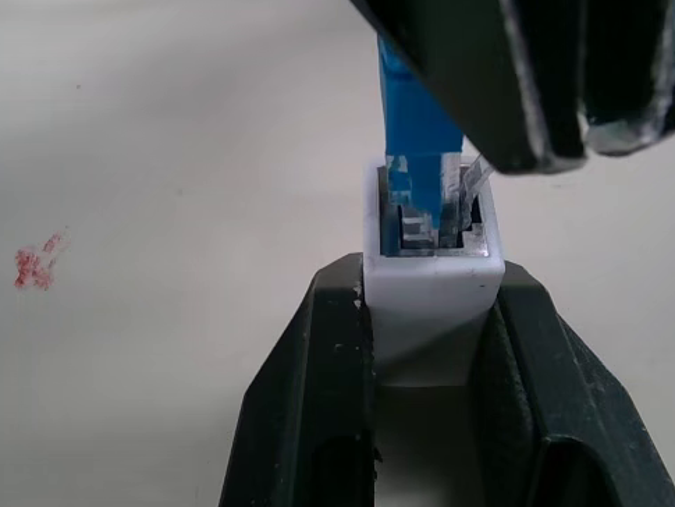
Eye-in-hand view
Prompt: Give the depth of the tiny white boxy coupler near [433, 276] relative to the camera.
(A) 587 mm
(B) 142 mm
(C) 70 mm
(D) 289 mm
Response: C

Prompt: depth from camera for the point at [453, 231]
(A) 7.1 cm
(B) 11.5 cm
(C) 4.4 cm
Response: A

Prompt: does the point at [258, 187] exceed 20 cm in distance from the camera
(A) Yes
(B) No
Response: B

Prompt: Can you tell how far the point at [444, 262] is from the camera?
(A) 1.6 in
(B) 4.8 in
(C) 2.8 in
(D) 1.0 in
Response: C

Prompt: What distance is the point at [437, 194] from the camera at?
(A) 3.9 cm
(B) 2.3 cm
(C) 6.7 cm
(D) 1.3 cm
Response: C

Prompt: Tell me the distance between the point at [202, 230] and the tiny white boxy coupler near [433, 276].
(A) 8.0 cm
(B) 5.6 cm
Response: B

